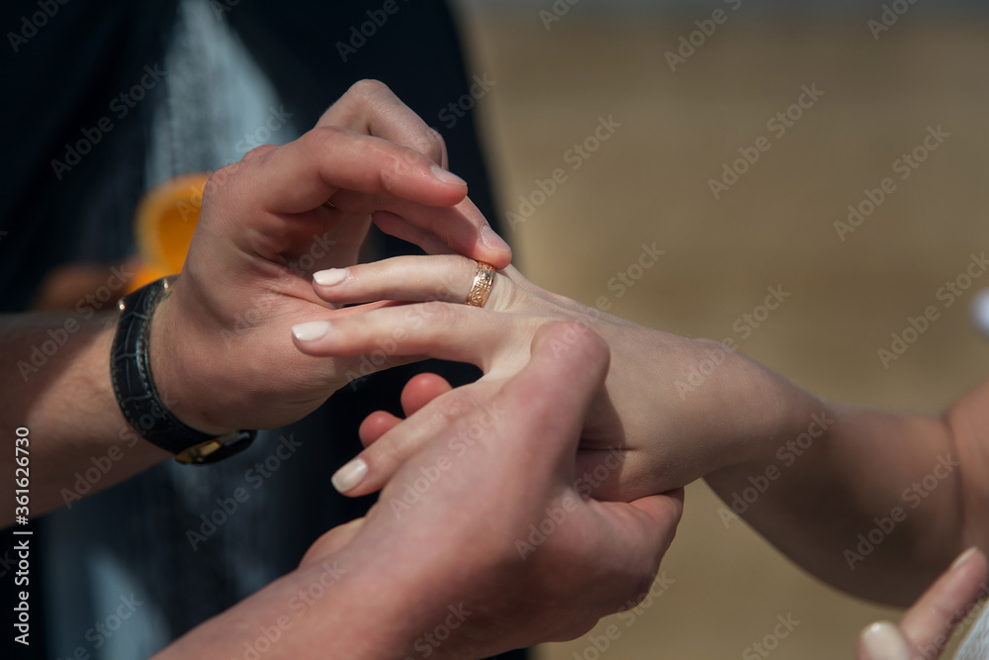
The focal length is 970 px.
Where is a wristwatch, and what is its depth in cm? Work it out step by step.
Location: (147, 394)
Edge pixels: (120, 301), (197, 463)
Size in the image = sqrt((197 - 120)**2 + (463 - 301)**2) = 179 px
True size ~ 6.8 cm
Distance = focal length * true size / size in the image = 970 * 6.8 / 179 = 36.8 cm
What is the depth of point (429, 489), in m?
0.261
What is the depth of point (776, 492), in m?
0.379
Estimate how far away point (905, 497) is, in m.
0.388
